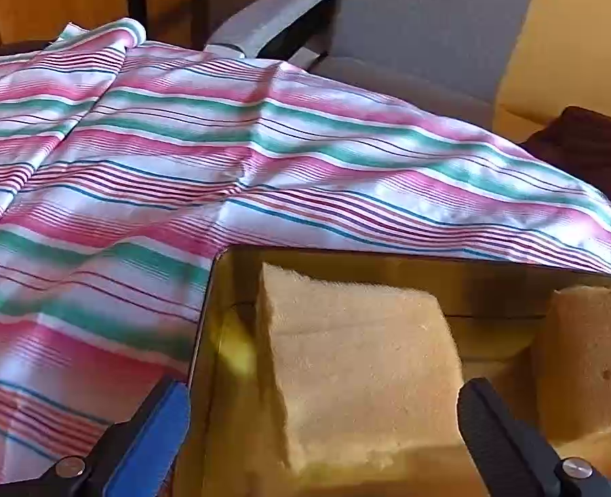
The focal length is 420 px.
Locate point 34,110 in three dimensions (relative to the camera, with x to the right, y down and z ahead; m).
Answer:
(-0.266, -0.138, 0.330)

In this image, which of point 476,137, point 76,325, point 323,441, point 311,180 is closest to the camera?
point 323,441

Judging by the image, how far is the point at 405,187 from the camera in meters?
0.288

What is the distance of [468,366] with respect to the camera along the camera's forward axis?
0.696ft

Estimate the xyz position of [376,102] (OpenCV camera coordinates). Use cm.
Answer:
(6.5, -13.6, 36.7)

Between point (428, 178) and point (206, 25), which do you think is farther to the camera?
point (206, 25)

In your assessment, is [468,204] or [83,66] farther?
[83,66]

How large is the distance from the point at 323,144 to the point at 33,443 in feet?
0.915

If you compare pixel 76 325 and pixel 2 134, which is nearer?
pixel 76 325

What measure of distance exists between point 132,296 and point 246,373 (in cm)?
7.8

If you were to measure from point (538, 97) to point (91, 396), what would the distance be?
895 millimetres

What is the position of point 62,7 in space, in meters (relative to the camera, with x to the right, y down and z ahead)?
(-0.497, -0.493, 0.639)

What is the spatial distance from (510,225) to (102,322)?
10.80 inches

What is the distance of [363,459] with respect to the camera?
0.126m

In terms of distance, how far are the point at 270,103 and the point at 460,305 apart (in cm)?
22.8

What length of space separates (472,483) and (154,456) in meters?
0.161

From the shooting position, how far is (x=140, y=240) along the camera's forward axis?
234 millimetres

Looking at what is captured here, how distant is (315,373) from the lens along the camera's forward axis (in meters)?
0.142

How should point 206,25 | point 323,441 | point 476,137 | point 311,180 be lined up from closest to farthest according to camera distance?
point 323,441
point 311,180
point 476,137
point 206,25

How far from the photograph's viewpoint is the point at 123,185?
0.907 ft

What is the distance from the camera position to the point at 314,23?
34.32 inches

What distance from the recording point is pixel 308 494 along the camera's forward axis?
0.167 meters

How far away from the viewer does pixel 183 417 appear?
104 millimetres
